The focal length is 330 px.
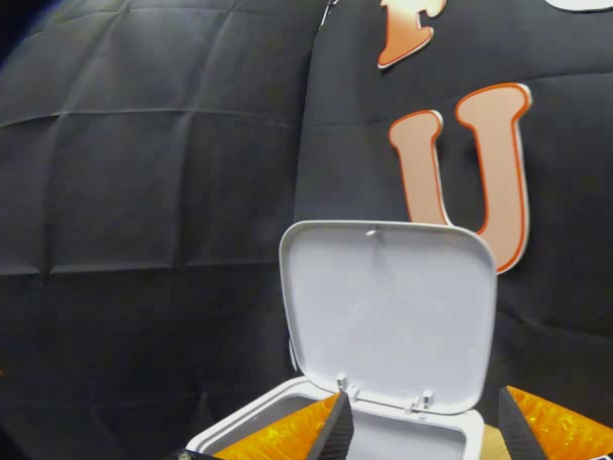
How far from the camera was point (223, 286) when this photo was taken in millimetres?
746

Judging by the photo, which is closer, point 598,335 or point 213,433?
point 213,433

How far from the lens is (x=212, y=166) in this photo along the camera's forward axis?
79.1cm

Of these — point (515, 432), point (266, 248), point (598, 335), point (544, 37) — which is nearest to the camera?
point (515, 432)

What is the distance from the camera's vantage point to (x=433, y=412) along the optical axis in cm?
24.6

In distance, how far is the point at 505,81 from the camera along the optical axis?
38.2cm

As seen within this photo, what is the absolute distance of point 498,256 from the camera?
16.35 inches

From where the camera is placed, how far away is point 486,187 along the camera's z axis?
1.373ft

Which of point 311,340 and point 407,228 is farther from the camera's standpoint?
point 311,340

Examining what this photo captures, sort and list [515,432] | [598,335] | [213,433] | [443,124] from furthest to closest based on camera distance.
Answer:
[443,124] > [598,335] > [213,433] > [515,432]

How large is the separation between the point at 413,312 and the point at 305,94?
3.138 ft

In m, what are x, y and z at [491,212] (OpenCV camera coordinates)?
(0.270, -0.033, 0.417)

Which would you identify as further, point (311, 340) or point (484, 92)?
point (484, 92)

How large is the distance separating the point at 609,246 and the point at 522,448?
1.170 ft

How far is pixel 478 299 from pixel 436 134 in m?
0.410

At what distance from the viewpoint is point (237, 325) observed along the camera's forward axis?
75.1cm

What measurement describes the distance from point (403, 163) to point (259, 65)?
0.613m

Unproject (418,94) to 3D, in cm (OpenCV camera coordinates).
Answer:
(19.9, -31.3, 56.2)

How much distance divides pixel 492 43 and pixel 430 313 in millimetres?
512

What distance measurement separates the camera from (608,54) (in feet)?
0.733

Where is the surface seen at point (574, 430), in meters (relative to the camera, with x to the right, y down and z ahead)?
(0.090, 0.085, 0.064)

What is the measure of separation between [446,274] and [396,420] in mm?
181

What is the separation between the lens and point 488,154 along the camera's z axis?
0.401 metres
